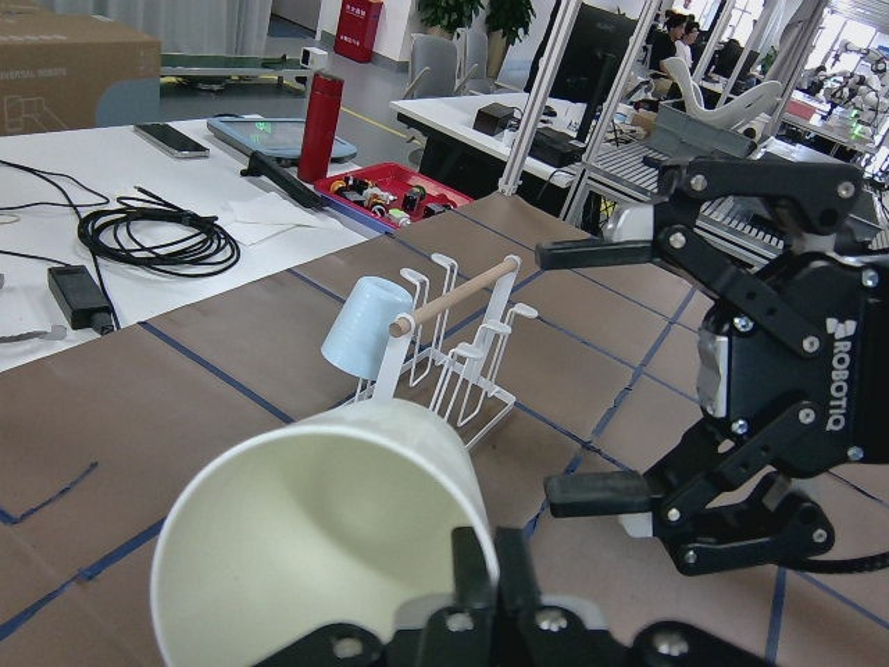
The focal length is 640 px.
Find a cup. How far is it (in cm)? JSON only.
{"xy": [356, 339], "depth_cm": 60.1}
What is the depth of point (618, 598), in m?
0.591
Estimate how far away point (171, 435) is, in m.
0.597
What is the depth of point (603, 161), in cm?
200.0
